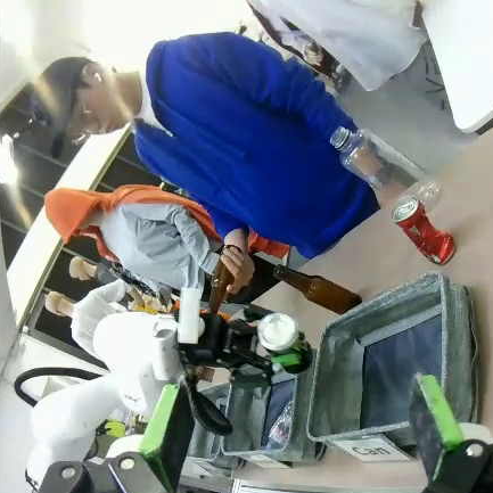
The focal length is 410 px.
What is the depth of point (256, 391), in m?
0.99
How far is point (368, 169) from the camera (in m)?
0.70
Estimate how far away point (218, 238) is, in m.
1.66
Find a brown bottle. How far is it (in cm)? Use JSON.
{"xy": [320, 290], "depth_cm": 78.5}
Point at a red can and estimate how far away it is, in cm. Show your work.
Position in the image: (437, 245)
Edges: (396, 201), (450, 259)
Apparent size = sqrt((450 - 396)**2 + (259 - 201)**2) = 79 px
Actual size ~ 12.8 cm
Depth = focal length * actual size / apparent size = 410 * 12.8 / 79 = 66.4 cm
